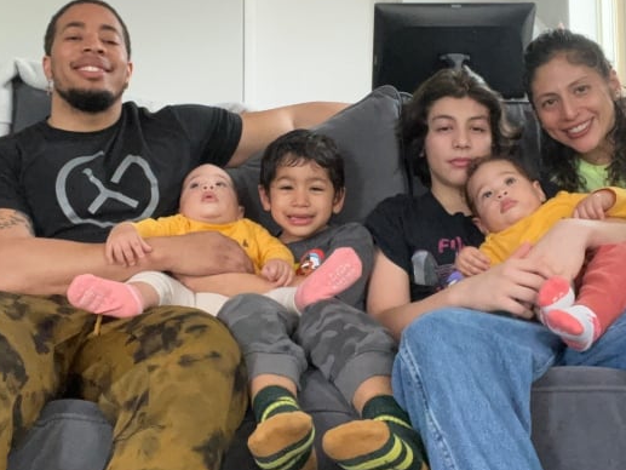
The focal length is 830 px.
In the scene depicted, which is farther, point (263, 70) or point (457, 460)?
point (263, 70)

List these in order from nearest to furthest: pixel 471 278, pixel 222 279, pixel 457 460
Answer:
pixel 457 460, pixel 471 278, pixel 222 279

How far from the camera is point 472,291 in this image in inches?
52.6

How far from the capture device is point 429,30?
247 cm

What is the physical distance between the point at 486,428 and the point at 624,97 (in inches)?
40.1

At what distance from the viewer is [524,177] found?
1639 mm

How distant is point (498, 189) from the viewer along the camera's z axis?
1608 millimetres

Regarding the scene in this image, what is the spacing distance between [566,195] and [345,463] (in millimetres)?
800

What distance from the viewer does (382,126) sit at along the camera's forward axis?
1.93 m

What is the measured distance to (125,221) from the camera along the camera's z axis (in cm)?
179

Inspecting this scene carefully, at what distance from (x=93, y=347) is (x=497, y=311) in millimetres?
656

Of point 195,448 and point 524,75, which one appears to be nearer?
point 195,448

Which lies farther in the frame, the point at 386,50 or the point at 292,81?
the point at 292,81

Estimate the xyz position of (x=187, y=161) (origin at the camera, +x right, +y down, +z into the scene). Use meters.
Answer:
(-0.29, -0.17, 1.91)

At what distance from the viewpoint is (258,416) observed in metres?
1.15

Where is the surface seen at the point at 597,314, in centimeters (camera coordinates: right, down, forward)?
(42, 12, 121)

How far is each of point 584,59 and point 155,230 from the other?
97cm

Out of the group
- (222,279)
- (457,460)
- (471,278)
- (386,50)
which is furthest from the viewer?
(386,50)

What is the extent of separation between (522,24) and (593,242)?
130 centimetres

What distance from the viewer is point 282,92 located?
4823 mm

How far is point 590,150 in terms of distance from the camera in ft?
5.69

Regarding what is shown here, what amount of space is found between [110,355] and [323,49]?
379 cm

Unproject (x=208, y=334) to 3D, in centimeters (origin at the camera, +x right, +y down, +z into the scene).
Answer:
(-15, 15, 125)
